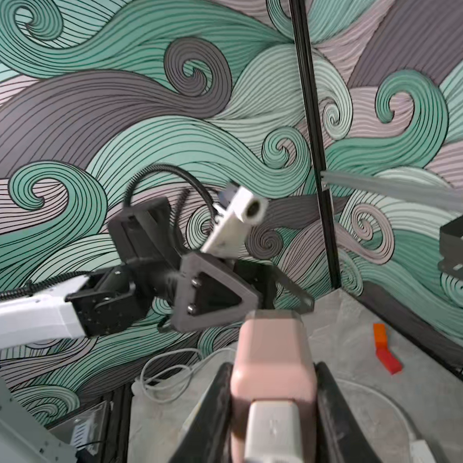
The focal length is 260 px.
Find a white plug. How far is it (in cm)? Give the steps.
Location: (273, 429)
Endpoints: (246, 431), (301, 431)
Size in the image = 301 - 246 = 55 px
True size: about 1.5 cm
Distance = focal length * true size / size in the image = 260 * 1.5 / 55 = 7.1 cm
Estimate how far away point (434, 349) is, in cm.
65.1
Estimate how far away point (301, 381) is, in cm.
8.0
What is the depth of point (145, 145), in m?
0.656
